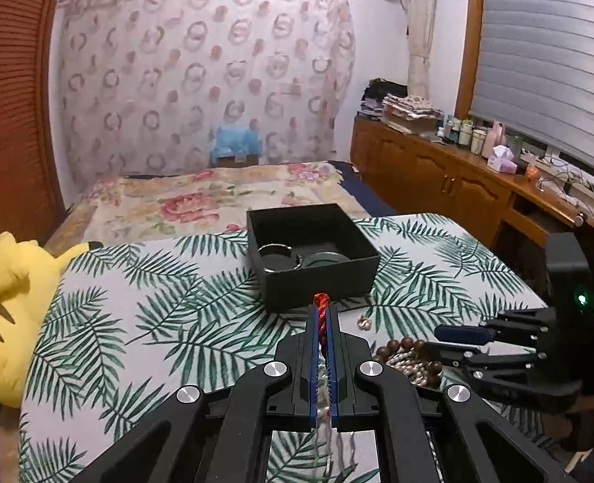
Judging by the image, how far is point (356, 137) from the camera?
7.406ft

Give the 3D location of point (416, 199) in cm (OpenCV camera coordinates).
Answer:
(76.0, -27.2, 167.3)

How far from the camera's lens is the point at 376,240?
424 millimetres

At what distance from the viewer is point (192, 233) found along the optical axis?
3.085 feet

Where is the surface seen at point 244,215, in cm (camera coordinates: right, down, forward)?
(-20.2, -9.8, 106.8)

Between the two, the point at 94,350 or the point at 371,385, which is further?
the point at 94,350

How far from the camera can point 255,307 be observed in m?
0.299

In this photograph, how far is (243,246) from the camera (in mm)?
393

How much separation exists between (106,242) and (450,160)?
5.471 feet

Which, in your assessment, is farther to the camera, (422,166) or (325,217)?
(422,166)

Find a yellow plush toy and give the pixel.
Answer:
(8, 298)

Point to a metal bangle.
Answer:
(279, 257)

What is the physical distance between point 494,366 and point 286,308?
21.0 centimetres

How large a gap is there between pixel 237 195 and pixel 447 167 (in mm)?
1138

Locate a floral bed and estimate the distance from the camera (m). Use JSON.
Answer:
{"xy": [213, 198], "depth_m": 1.193}

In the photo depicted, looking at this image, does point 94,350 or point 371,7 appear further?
point 371,7

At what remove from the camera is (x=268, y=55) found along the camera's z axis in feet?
5.727

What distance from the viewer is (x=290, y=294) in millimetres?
285

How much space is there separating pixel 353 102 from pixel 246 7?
1.197 metres

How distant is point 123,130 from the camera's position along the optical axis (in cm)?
167.1
